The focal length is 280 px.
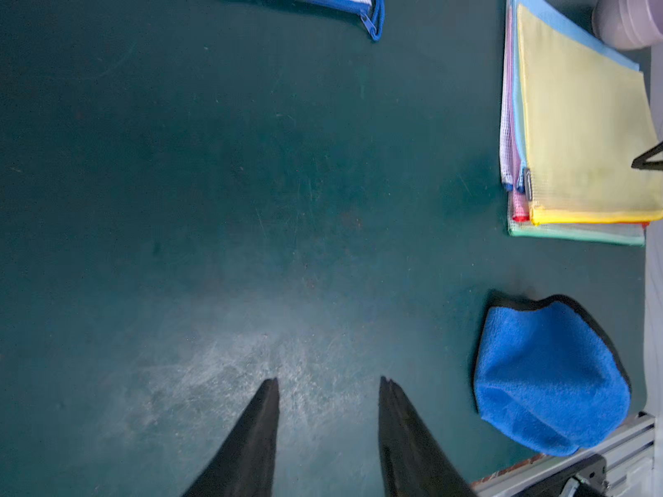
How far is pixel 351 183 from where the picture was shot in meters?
0.236

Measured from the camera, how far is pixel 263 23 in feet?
0.666

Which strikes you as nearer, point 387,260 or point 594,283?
point 387,260

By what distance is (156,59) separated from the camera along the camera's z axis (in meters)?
0.176

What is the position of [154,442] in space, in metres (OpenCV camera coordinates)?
(-0.113, 0.117, 0.181)

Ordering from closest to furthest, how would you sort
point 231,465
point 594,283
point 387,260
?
point 231,465 < point 387,260 < point 594,283

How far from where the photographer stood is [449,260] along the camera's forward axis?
28.6cm

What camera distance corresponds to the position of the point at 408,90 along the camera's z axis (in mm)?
260

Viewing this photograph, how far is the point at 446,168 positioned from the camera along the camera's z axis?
11.10 inches

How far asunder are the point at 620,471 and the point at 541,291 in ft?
1.172

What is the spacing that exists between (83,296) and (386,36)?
29.6 cm

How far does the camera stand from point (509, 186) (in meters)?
0.314

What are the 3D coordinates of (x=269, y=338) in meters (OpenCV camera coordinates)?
(-0.046, 0.063, 0.210)

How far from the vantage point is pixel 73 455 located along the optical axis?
165mm

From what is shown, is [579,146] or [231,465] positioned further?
[579,146]

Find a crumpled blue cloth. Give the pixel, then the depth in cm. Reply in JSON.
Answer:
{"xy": [549, 378], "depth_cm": 26.7}

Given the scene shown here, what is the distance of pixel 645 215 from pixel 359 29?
0.509 m

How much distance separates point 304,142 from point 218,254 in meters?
0.103
